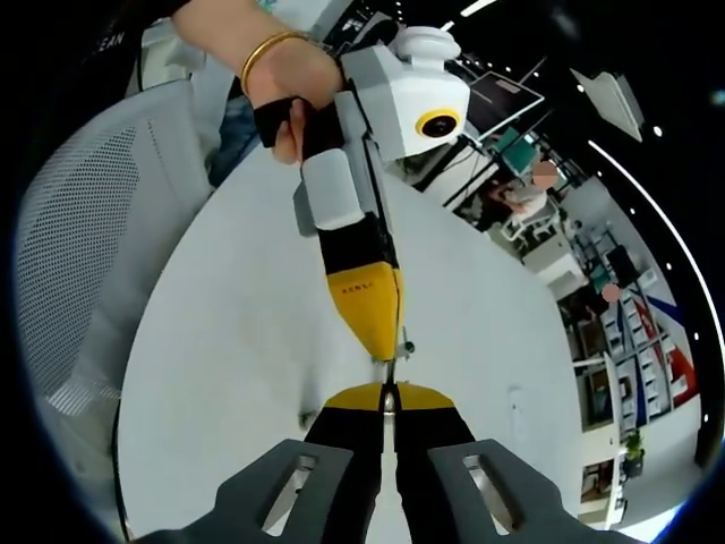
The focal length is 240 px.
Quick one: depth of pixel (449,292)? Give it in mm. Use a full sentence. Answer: The depth of pixel (449,292) is 418 mm.
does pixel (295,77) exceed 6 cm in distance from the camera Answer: Yes
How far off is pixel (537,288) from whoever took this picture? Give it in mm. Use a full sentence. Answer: The depth of pixel (537,288) is 754 mm.
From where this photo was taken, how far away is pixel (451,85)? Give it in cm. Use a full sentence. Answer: Pixel (451,85) is at a depth of 9.2 cm.
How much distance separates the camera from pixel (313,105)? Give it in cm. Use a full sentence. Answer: In camera coordinates, pixel (313,105) has a depth of 10.2 cm.
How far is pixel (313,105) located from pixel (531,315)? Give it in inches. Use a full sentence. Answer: A string stretched from pixel (313,105) to pixel (531,315) would measure 29.0 in.
